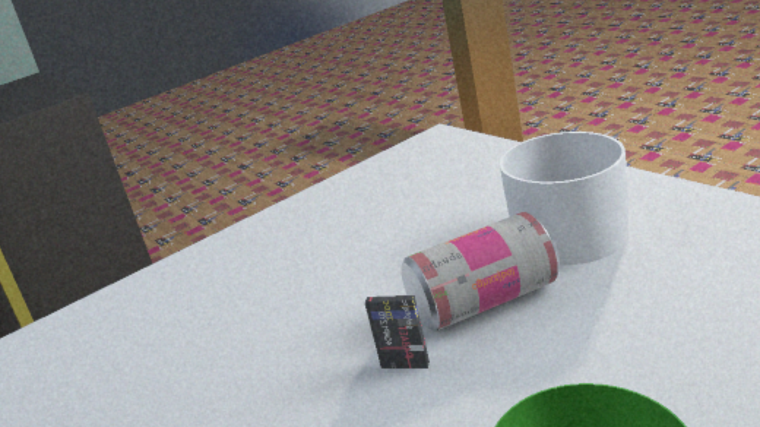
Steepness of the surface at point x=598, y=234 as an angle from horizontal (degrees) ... 86
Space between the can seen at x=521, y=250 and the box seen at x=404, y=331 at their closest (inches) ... 1
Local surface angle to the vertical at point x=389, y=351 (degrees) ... 0
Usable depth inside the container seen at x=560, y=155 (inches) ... 3
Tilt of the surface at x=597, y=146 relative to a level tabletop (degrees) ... 90
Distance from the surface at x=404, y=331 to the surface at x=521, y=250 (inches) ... 5
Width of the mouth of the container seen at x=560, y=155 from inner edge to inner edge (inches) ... 4
